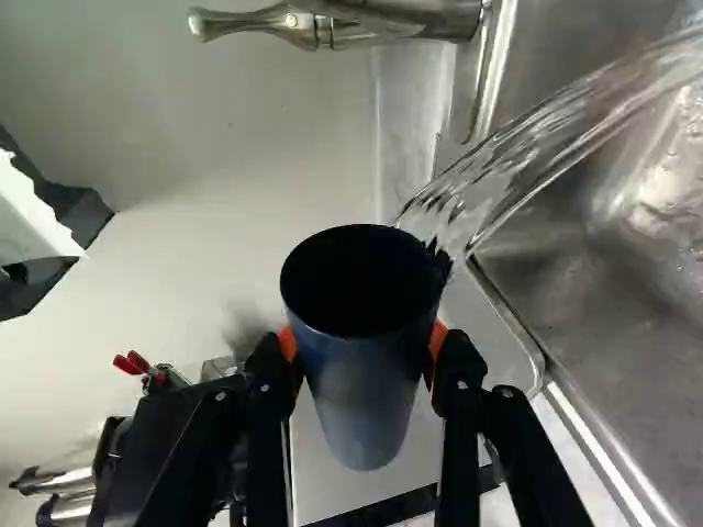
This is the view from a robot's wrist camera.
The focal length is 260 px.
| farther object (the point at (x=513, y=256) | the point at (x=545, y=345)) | The point at (x=513, y=256) |
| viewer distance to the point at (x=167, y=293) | 21.5 inches |
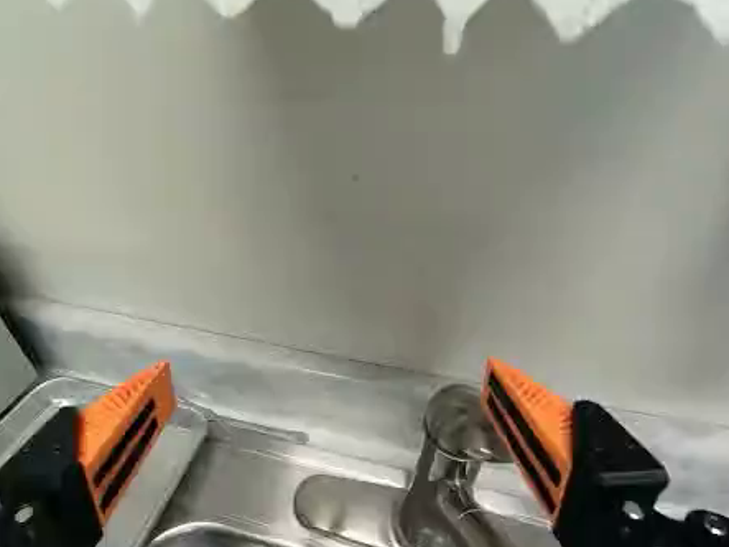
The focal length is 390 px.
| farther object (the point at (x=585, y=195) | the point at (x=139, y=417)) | The point at (x=585, y=195) |
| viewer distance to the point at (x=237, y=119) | 11.6 inches |
